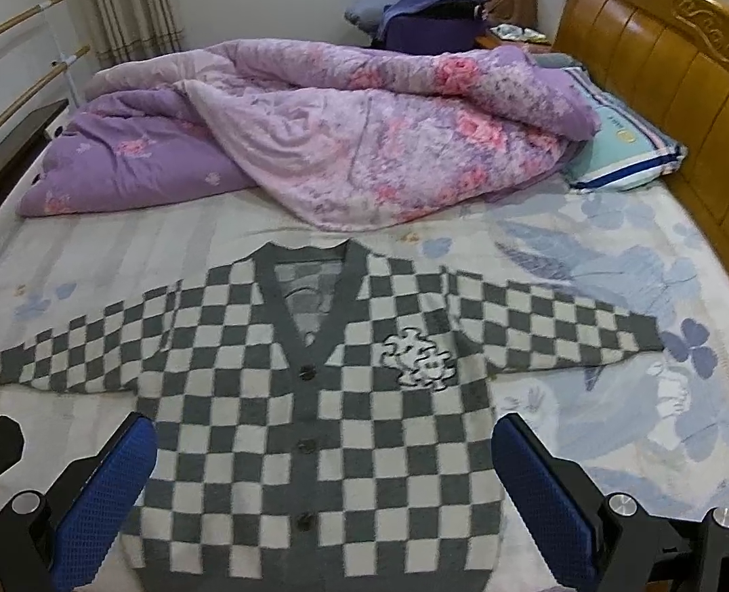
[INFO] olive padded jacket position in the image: Can't see any olive padded jacket.
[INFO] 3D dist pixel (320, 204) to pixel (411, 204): 20.2 cm.
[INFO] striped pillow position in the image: (625, 158)
